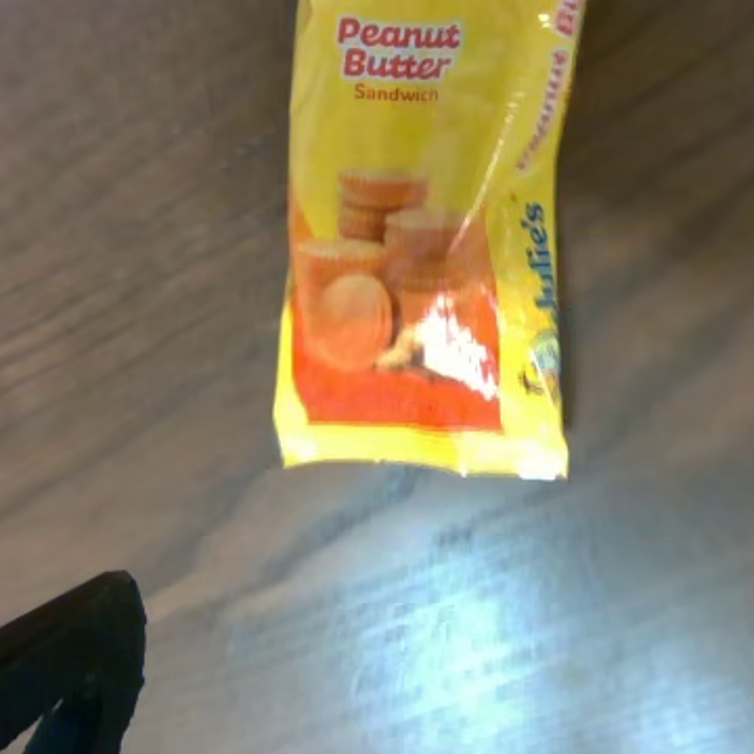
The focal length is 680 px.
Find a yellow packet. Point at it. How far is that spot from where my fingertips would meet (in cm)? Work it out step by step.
Where the fingertips would meet: pixel (463, 623), depth ≈ 9.5 cm
Yellow packet: pixel (417, 380), depth ≈ 14.1 cm
Forward = object depth - fingertip depth = 14.1 - 9.5 = 4.6 cm
Right of the fingertips ≈ -1.0 cm
Down from the fingertips ≈ -3.4 cm
Straight-line distance = √(forward² + right² + down²) = √(4.6² + (-1.0)² + (-3.4)²) = 5.8 cm
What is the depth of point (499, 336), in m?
0.14
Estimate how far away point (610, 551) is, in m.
0.16
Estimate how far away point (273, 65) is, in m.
0.15
